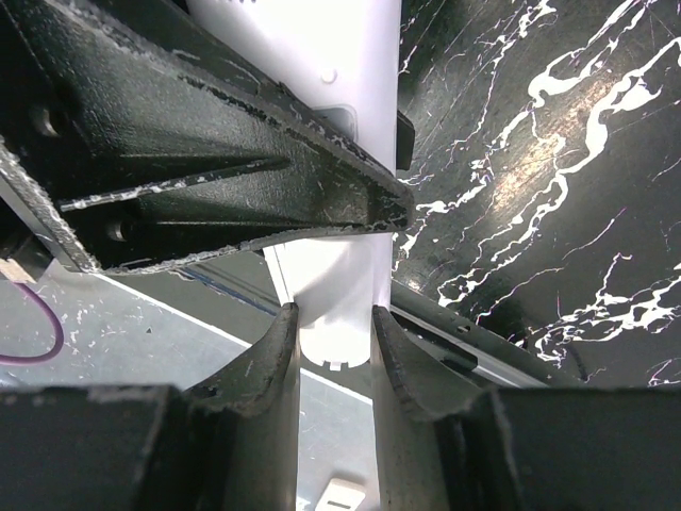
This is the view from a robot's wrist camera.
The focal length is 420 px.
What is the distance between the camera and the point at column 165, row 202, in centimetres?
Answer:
10.5 centimetres
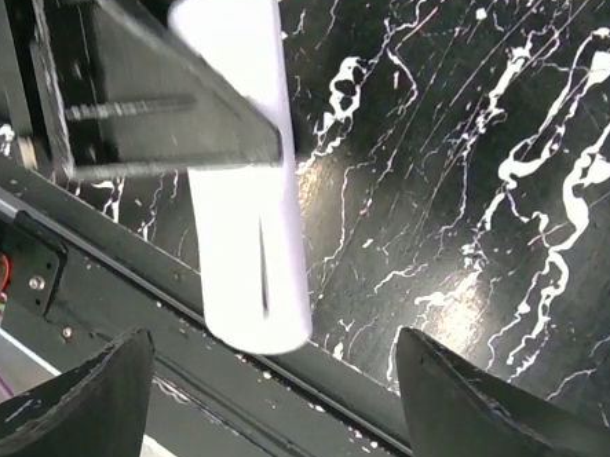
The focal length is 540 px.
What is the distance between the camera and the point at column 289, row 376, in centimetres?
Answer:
43.1 centimetres
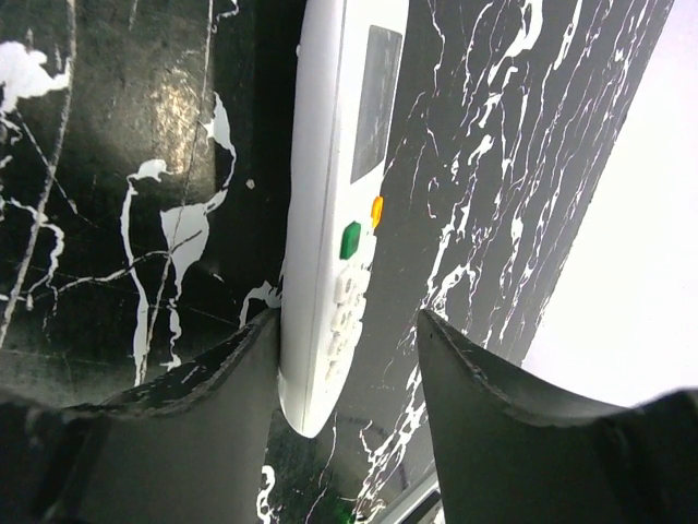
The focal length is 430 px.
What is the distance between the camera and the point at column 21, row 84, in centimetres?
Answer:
7.7 centimetres
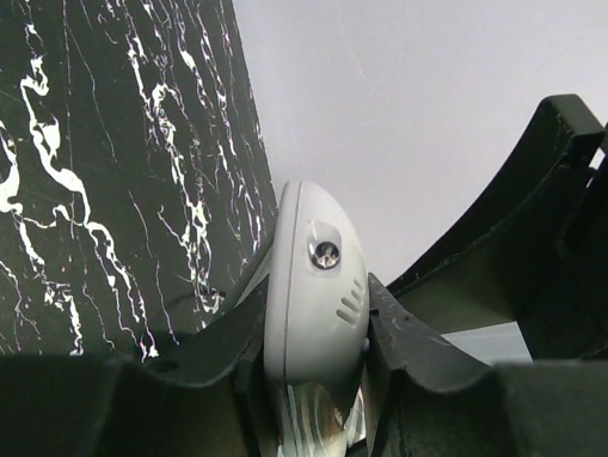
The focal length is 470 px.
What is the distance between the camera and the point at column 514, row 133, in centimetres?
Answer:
65.4 centimetres
